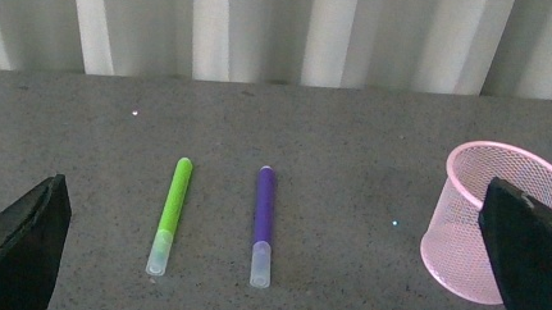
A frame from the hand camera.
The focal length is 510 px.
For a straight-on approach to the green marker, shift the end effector 6.0 centimeters left and 25.8 centimeters down.
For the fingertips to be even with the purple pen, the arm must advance 30.0 centimeters.
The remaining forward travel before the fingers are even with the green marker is 22.0 centimeters.
